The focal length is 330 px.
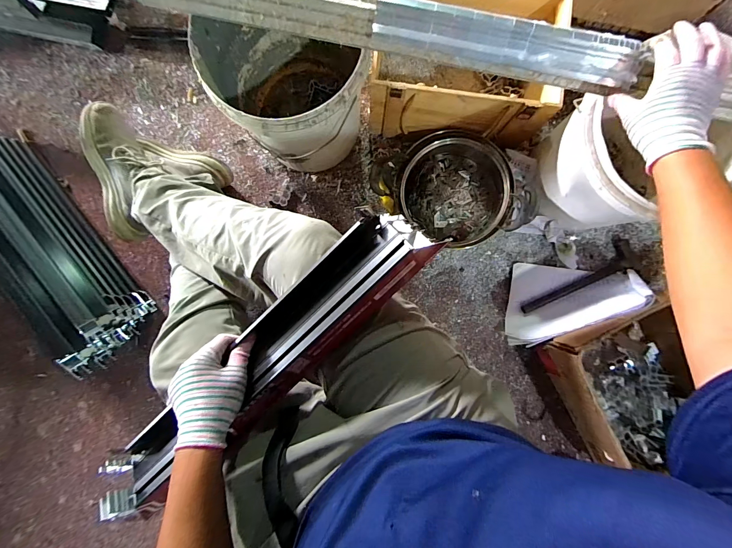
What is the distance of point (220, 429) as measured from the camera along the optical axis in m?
0.398

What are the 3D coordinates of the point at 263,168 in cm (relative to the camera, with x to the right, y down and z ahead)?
(-26.6, -27.4, 86.3)

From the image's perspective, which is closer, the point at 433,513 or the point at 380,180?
the point at 433,513

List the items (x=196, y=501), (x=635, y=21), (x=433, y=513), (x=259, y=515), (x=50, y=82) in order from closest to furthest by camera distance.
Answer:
(x=433, y=513) < (x=196, y=501) < (x=259, y=515) < (x=635, y=21) < (x=50, y=82)

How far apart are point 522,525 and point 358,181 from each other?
764 mm

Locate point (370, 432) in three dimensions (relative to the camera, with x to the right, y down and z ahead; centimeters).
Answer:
(0.6, 20.7, 43.4)

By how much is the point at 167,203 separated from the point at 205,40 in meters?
0.300

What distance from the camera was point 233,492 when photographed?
1.420 feet

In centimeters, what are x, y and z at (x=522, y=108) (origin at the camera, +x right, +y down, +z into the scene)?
(30.7, -32.6, 65.3)

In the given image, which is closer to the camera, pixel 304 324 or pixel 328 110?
pixel 304 324

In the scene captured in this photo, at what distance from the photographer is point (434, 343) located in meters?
0.475

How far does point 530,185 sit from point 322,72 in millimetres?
569

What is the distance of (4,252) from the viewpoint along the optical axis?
0.723 m

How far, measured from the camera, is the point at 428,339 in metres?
0.474

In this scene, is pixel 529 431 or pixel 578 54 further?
pixel 529 431

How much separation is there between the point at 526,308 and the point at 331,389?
58.7 cm

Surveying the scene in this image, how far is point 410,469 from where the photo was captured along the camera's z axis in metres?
0.326

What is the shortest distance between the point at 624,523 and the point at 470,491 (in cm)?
10.5

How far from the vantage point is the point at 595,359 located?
0.828 metres

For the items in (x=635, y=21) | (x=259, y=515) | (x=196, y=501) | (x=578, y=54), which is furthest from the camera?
(x=635, y=21)

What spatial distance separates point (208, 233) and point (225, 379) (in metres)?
0.278

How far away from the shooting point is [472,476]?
286 mm

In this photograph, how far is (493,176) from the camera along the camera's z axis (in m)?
0.818
